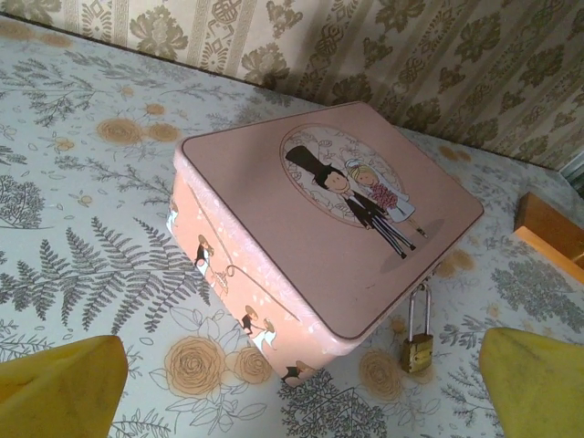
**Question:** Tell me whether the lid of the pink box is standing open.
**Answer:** No, the lid is closed.

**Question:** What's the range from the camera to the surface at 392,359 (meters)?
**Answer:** The surface at 392,359 is at a depth of 0.302 m.

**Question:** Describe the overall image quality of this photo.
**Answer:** Slightly soft and grainy

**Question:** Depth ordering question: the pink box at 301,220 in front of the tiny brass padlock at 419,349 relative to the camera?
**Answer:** Yes.

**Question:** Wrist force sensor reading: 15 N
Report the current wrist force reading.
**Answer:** 15 N

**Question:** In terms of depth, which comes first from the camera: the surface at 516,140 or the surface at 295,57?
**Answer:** When the surface at 516,140 and the surface at 295,57 are compared by distance to the camera, the closer is the surface at 295,57.

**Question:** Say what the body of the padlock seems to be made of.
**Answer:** Brass-coloured metal

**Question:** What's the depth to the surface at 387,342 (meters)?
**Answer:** The surface at 387,342 has a depth from the camera of 0.309 m.

